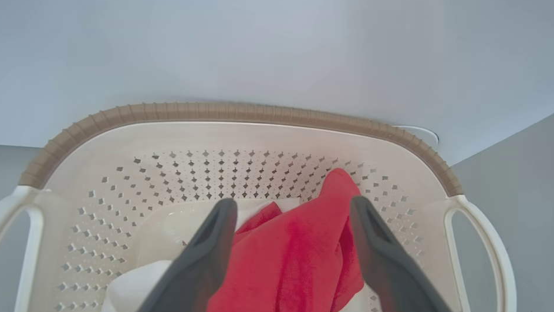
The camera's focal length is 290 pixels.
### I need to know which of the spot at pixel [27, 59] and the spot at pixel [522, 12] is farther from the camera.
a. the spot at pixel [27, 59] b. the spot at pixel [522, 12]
a

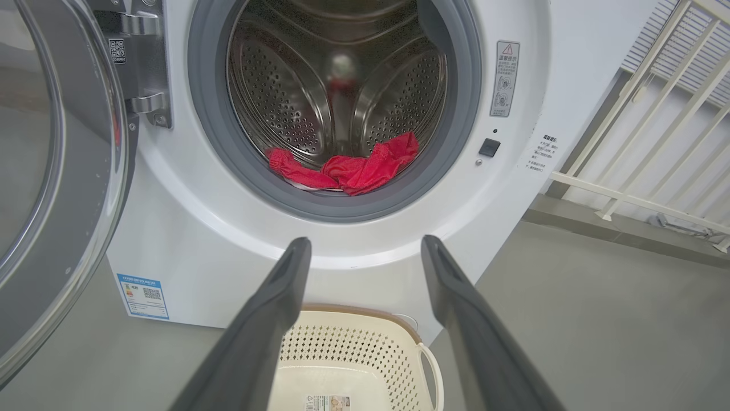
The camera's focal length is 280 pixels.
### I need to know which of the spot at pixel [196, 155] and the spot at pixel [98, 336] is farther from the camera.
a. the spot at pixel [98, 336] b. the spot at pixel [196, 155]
a

